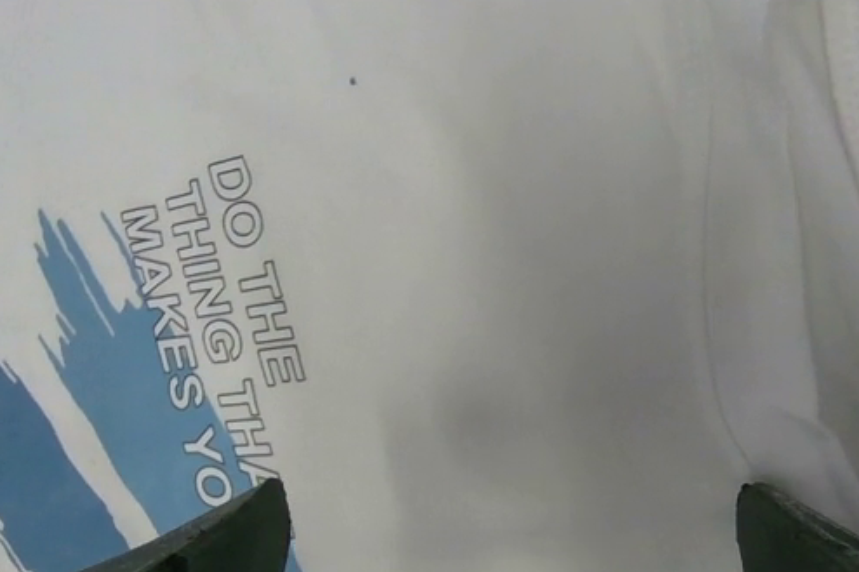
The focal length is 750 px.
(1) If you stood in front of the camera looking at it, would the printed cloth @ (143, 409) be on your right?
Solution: yes
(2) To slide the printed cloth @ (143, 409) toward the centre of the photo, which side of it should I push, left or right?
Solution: left
